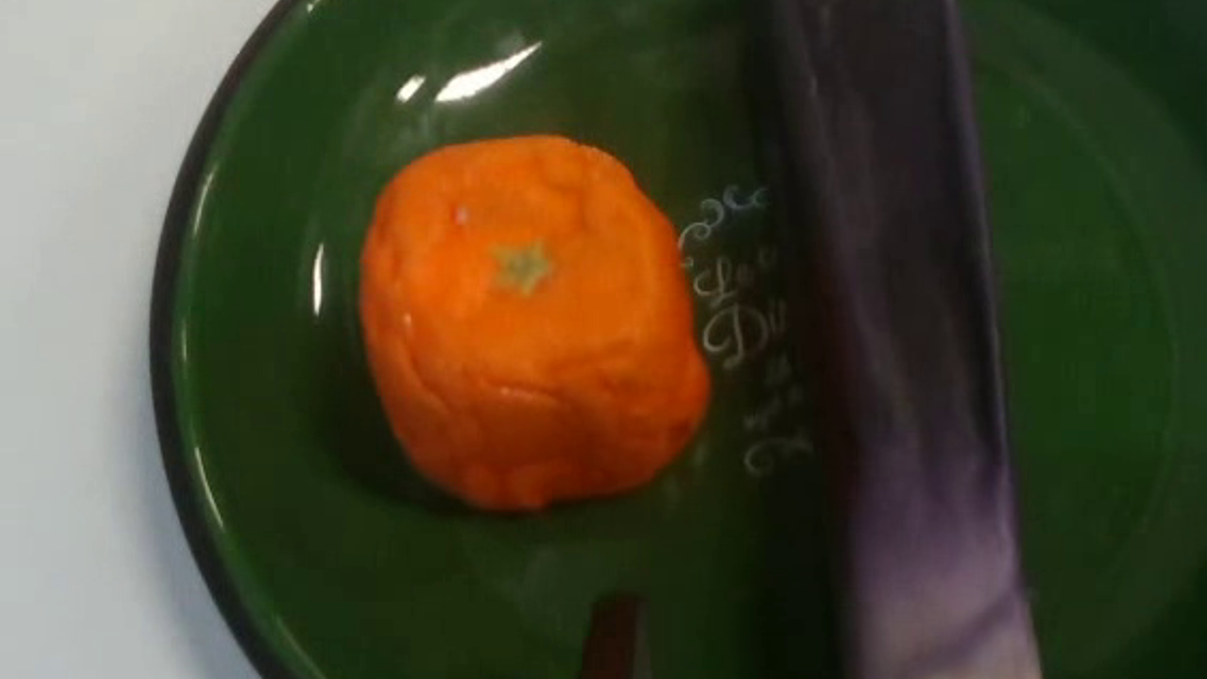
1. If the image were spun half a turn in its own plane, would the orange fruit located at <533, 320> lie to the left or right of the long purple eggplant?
right
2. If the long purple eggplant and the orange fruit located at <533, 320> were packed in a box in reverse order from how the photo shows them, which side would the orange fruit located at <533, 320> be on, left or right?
right
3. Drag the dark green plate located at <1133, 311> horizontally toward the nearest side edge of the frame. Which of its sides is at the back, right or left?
left
